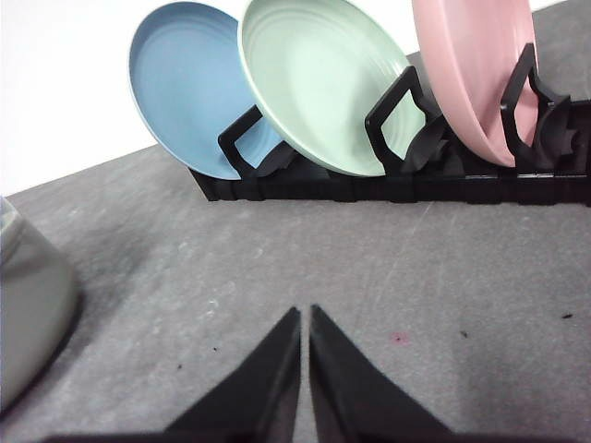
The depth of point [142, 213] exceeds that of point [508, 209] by 26 cm.
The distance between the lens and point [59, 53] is 71 cm.
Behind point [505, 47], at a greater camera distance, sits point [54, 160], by 49 cm.
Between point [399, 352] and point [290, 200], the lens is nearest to point [399, 352].
